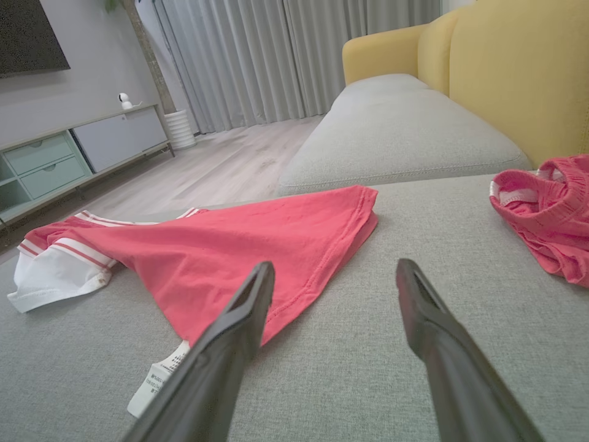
Can you tell how far the spot at pixel (45,113) is from the camera?
=> 230 cm
What's the z-distance of the spot at pixel (36,54) from the camera?
=> 225 cm
how far away is the spot at pixel (510,270) from the spot at pixel (202,275)
=> 26 cm
How much distance separates the camera from the spot at pixel (202,275)?
=> 28 cm
Given the spot at pixel (510,270) and the spot at pixel (287,26), return the one closer to the camera.
=> the spot at pixel (510,270)
Give me the range from the camera to the spot at pixel (94,172).
=> 234 cm
Less than 200 cm between the lens and the spot at pixel (216,55)? True or false?
=> false
